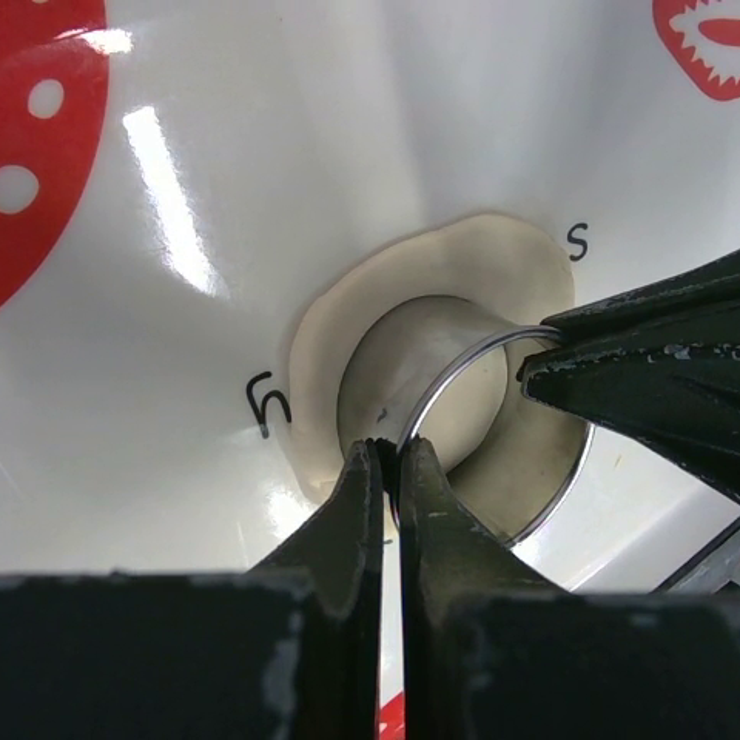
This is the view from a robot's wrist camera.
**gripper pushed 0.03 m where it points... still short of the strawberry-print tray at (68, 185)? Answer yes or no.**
no

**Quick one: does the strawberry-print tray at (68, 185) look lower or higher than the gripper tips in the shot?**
higher

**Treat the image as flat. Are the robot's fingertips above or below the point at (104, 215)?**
below

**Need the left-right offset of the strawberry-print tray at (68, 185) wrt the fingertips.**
left by 2.2 in

